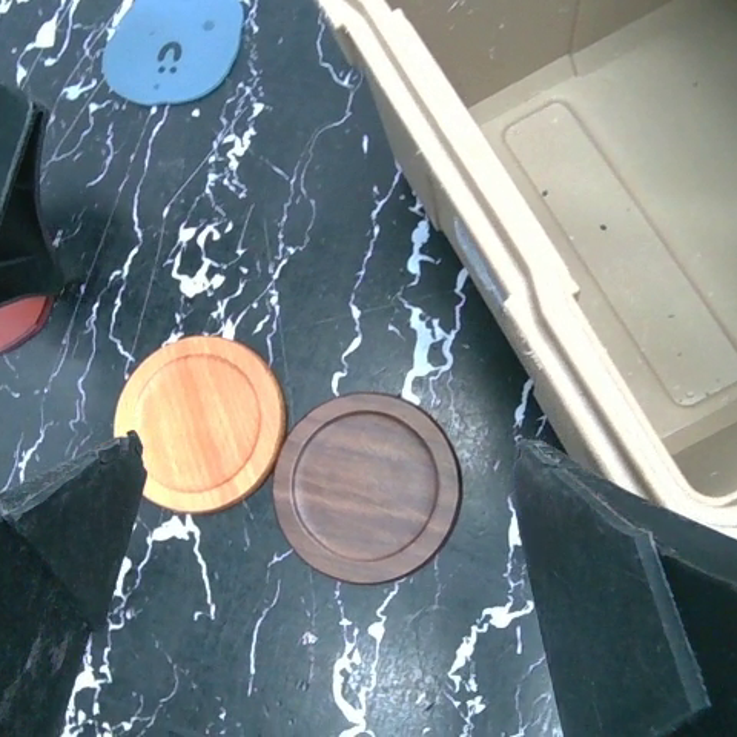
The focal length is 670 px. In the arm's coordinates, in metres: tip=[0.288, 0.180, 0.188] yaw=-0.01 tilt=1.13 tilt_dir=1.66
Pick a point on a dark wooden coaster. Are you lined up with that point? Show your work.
Dark wooden coaster: at (367, 472)
Going straight down, the gripper lands at: (411, 498)
Offset right in the image ≈ -0.020 m
Offset up in the image ≈ 0.013 m
Image right, in the arm's axes = (cos(yaw), sin(yaw)) = (cos(-0.01), sin(-0.01)) = (1.000, -0.010)
Image up, in the arm's axes = (-sin(yaw), cos(yaw)) = (0.010, 1.000)
Move = offset right × image right + offset up × image up = -0.020 × (1.000, -0.010) + 0.013 × (0.010, 1.000) = (-0.020, 0.013) m
New position = tip + move = (0.288, 0.180) + (-0.020, 0.013) = (0.268, 0.193) m
Length of the move = √((-0.020)² + 0.013²) = 0.024 m
Lined up (within 0.02 m)? 0.024 ≥ 0.02, so no
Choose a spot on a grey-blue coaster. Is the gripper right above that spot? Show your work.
Grey-blue coaster: at (172, 46)
Going straight down, the gripper lands at: (411, 498)
Offset right in the image ≈ -0.134 m
Offset up in the image ≈ 0.265 m
Image right, in the arm's axes = (cos(yaw), sin(yaw)) = (cos(-0.01), sin(-0.01)) = (1.000, -0.010)
Image up, in the arm's axes = (-sin(yaw), cos(yaw)) = (0.010, 1.000)
Move = offset right × image right + offset up × image up = -0.134 × (1.000, -0.010) + 0.265 × (0.010, 1.000) = (-0.131, 0.266) m
New position = tip + move = (0.288, 0.180) + (-0.131, 0.266) = (0.157, 0.446) m
Length of the move = √((-0.131)² + 0.266²) = 0.297 m
Lined up (within 0.02 m)? 0.297 ≥ 0.02, so no
